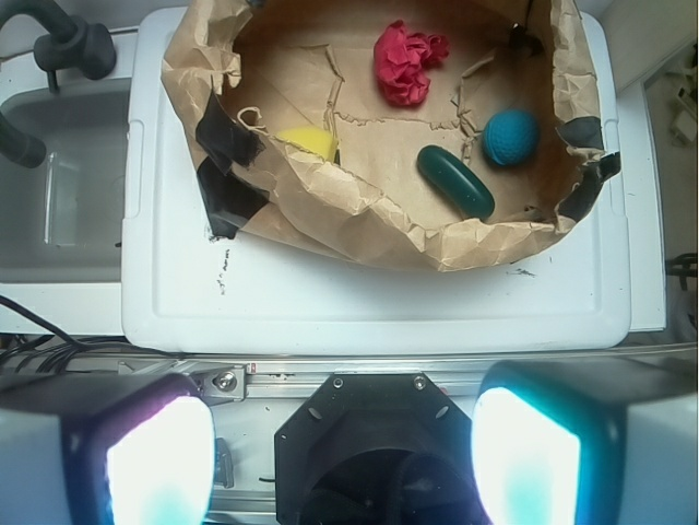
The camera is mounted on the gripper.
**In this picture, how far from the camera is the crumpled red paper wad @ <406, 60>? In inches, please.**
It's about 9.9 in away.

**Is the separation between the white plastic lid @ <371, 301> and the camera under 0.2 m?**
nope

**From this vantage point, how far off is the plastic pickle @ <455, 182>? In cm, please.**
The plastic pickle @ <455, 182> sits about 26.5 cm away.

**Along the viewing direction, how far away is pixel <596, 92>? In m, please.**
0.185 m from the camera.

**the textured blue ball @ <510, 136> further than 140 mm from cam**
yep

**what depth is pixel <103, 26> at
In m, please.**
0.293 m, roughly.

